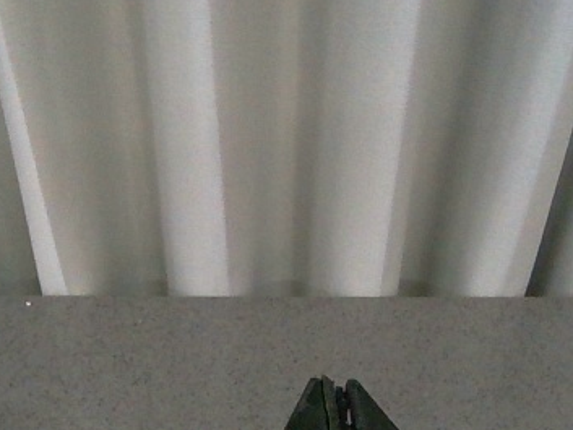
<question>Guess how far point 109,294 is from the lens. Give it in centimeters. Roughly is fine.</question>
<answer>61 cm.</answer>
<question>From point 403,15, how far is point 544,339? Give it in centimeters. Roughly is fine.</question>
<answer>28 cm.</answer>
<question>how far is it point 64,348 to point 398,425
Give it in centimeters. Roughly is fine.</question>
<answer>27 cm.</answer>
<question>How far does the camera sit from point 398,425? Give it in centimeters. Roughly is fine.</question>
<answer>44 cm.</answer>
<question>Distance of point 403,15 from the lens? Give it in centimeters. Roughly is fine.</question>
<answer>45 cm.</answer>
<question>What is the direct line distance between point 192,240 and point 109,294? Give it in centimeters. Roughly is fine.</question>
<answer>11 cm.</answer>
